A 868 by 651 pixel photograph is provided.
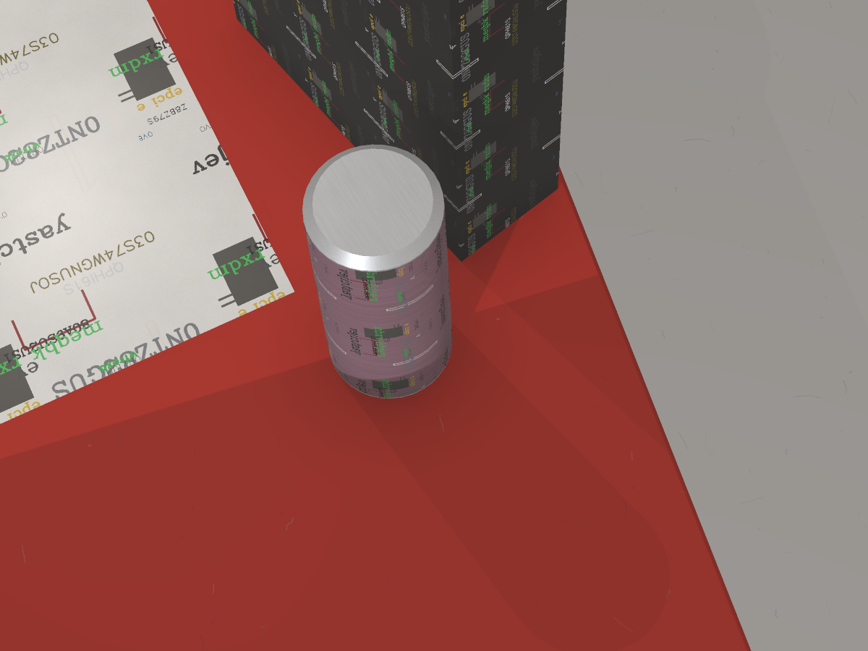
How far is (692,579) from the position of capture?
2.792 ft

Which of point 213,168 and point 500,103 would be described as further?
point 213,168

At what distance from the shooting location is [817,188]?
188.7 cm

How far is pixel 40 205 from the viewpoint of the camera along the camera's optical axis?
3.051 feet

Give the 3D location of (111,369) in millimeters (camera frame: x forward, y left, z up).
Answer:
(897, 138, -19)

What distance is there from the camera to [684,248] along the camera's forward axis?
186.7cm

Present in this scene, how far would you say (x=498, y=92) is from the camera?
31.72 inches

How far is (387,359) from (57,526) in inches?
6.17

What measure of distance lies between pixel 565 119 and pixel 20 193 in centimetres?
104.5

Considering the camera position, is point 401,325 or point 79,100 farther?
point 79,100

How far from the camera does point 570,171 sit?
190.2 centimetres

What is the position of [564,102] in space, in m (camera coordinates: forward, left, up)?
(1.931, -0.121, 0.207)

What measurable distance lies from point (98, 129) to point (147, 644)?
0.792 feet

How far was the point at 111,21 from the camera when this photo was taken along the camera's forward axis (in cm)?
96.8

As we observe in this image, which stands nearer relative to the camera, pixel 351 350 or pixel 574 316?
pixel 351 350

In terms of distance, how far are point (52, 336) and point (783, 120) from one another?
3.739ft

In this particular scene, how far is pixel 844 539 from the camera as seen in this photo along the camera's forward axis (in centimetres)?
175.3

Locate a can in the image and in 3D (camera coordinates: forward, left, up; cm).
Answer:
(380, 268), at (76.8, 2.0, 2.1)
